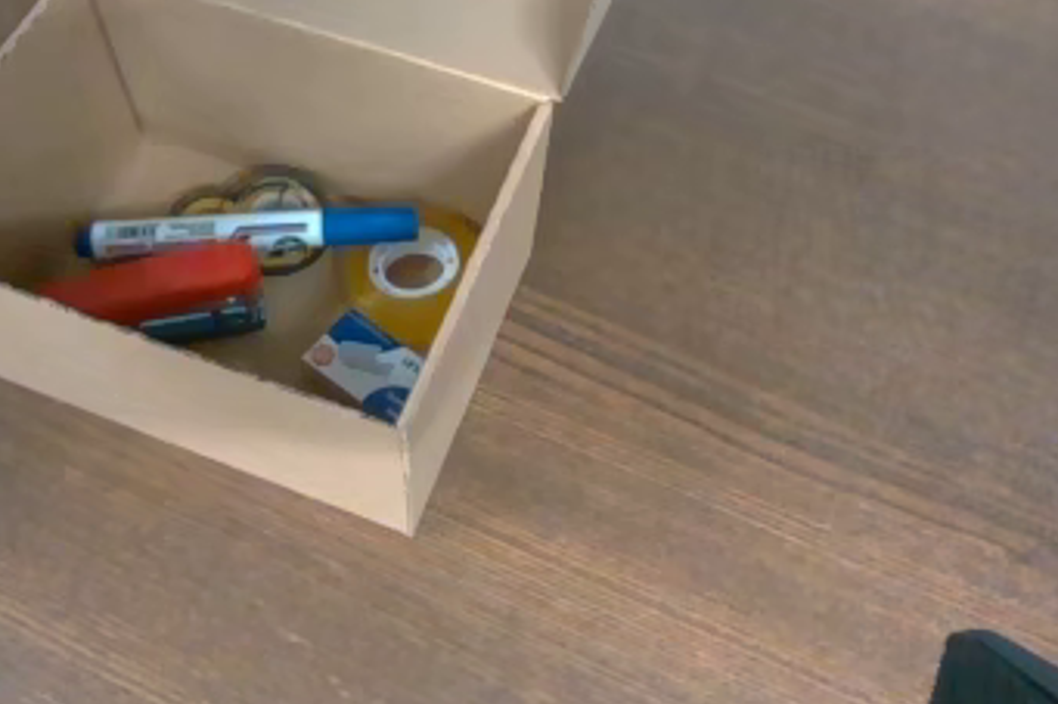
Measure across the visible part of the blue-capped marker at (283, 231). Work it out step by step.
True size ≈ 13.8 cm
Edge pixels: (75, 240), (416, 226)
Size in the image = √((416 - 75)² + (240 - 226)²) = 341 px
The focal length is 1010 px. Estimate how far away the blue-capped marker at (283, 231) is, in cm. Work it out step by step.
Depth = focal length × true size / size in the image = 1010 × 13.8 / 341 = 40.9 cm
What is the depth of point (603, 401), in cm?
40.2
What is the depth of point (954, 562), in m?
0.372
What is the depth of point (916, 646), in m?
0.357
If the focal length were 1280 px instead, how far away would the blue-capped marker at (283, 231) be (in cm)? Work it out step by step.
Depth = focal length × true size / size in the image = 1280 × 13.8 / 341 = 51.8 cm
